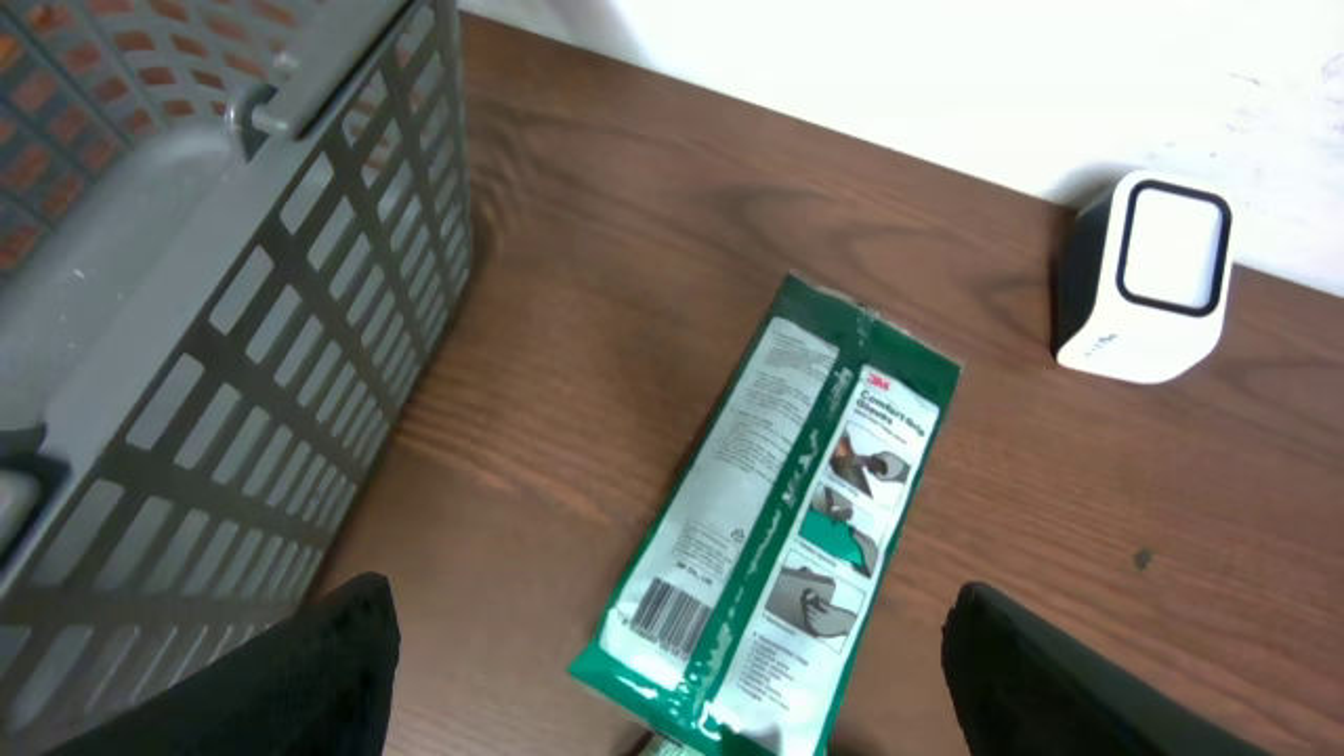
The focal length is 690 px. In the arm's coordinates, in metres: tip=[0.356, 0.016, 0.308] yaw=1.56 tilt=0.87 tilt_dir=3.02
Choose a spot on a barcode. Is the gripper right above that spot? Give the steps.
Barcode: pixel (668, 620)
Where the gripper would land: (597, 653)
Gap right in the picture ≈ 0.038 m
Gap up in the picture ≈ 0.017 m
Picture right, in the arm's axes = (cos(yaw), sin(yaw)) = (cos(1.56), sin(1.56)) = (0.011, 1.000)
Picture up, in the arm's axes = (-sin(yaw), cos(yaw)) = (-1.000, 0.011)
Move = gap right × picture right + gap up × picture up = 0.038 × (0.011, 1.000) + 0.017 × (-1.000, 0.011) = (-0.017, 0.038) m
Target = tip + move = (0.356, 0.016) + (-0.017, 0.038) = (0.339, 0.054) m
Length of the move = √((-0.017)² + 0.038²) = 0.042 m
Lined up (within 0.02 m)? 0.042 ≥ 0.02, so no
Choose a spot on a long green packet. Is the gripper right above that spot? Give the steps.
Long green packet: pixel (721, 649)
Where the gripper would land: (597, 653)
Gap right in the picture ≈ 0.066 m
Gap up in the picture ≈ 0.003 m
Picture right, in the arm's axes = (cos(yaw), sin(yaw)) = (cos(1.56), sin(1.56)) = (0.011, 1.000)
Picture up, in the arm's axes = (-sin(yaw), cos(yaw)) = (-1.000, 0.011)
Move = gap right × picture right + gap up × picture up = 0.066 × (0.011, 1.000) + 0.003 × (-1.000, 0.011) = (-0.002, 0.066) m
Target = tip + move = (0.356, 0.016) + (-0.002, 0.066) = (0.354, 0.082) m
Length of the move = √((-0.002)² + 0.066²) = 0.066 m
Lined up (within 0.02 m)? 0.066 ≥ 0.02, so no
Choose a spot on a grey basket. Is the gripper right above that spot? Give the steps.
Grey basket: pixel (217, 408)
Where the gripper would land: (597, 653)
Gap right in the picture ≈ -0.122 m
Gap up in the picture ≈ 0.063 m
Picture right, in the arm's axes = (cos(yaw), sin(yaw)) = (cos(1.56), sin(1.56)) = (0.011, 1.000)
Picture up, in the arm's axes = (-sin(yaw), cos(yaw)) = (-1.000, 0.011)
Move = gap right × picture right + gap up × picture up = -0.122 × (0.011, 1.000) + 0.063 × (-1.000, 0.011) = (-0.064, -0.121) m
Target = tip + move = (0.356, 0.016) + (-0.064, -0.121) = (0.292, -0.105) m
Length of the move = √((-0.064)² + (-0.121)²) = 0.137 m
Lined up (within 0.02 m)? 0.137 ≥ 0.02, so no
